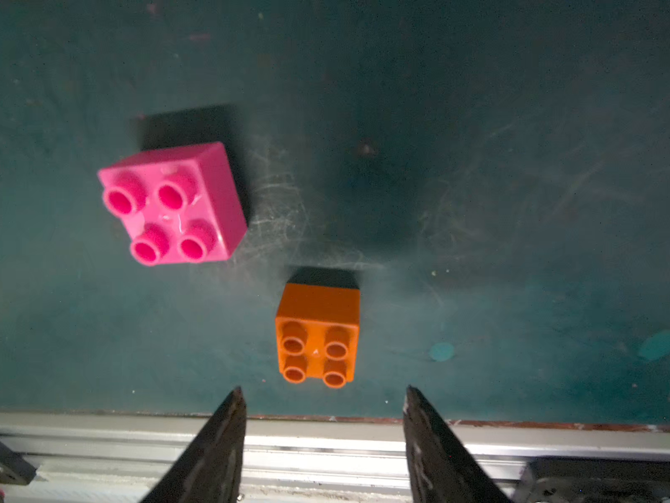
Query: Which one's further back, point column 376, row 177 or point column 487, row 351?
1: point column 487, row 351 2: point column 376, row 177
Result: 1: point column 487, row 351
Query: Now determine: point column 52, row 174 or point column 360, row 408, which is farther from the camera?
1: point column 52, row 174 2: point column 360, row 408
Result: 2: point column 360, row 408
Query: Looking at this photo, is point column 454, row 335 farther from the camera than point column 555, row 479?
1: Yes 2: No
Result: 2: No
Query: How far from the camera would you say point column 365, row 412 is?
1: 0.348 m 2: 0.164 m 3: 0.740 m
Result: 2: 0.164 m
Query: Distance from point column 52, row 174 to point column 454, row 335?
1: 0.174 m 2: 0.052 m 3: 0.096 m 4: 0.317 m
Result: 1: 0.174 m
